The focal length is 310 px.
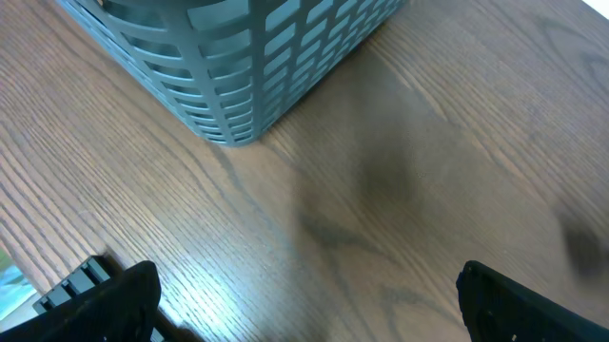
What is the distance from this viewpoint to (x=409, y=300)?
1.075 feet

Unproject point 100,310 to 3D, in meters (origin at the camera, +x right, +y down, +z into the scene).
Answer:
(-0.049, 0.033, 0.072)

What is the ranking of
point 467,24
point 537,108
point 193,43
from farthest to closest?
1. point 467,24
2. point 537,108
3. point 193,43

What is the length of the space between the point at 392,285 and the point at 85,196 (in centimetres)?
33.8

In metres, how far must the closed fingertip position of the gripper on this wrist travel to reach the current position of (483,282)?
0.05

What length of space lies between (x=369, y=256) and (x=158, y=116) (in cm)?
28.5

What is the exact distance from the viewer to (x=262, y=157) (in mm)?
353

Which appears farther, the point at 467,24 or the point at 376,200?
the point at 467,24

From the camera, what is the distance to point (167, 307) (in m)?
0.30

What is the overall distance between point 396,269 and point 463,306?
25.6 cm

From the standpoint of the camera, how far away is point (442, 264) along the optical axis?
342mm

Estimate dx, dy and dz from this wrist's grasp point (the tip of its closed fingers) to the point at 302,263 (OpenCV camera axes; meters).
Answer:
(-0.005, 0.063, 0.231)

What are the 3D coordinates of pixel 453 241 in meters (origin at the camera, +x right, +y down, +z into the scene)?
(0.166, 0.080, 0.351)

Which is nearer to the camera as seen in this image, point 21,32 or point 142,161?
point 142,161

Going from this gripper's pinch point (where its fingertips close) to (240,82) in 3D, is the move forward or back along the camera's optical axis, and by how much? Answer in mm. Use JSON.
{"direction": "forward", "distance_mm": 95}

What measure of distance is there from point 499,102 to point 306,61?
0.30 meters

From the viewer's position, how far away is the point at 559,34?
456 mm

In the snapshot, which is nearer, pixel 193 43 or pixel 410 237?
pixel 193 43

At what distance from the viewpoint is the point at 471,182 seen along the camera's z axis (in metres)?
0.37

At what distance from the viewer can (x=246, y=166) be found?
34.8 cm

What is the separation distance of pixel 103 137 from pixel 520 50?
0.56 meters

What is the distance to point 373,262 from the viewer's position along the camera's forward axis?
1.098 ft

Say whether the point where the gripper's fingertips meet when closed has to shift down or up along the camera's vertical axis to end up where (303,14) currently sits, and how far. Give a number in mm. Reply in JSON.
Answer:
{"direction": "up", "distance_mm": 124}

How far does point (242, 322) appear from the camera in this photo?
0.30m

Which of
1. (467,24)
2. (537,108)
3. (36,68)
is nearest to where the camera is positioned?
(36,68)

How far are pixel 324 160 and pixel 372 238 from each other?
0.10 metres

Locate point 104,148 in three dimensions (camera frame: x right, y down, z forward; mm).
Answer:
(-223, -25, 336)
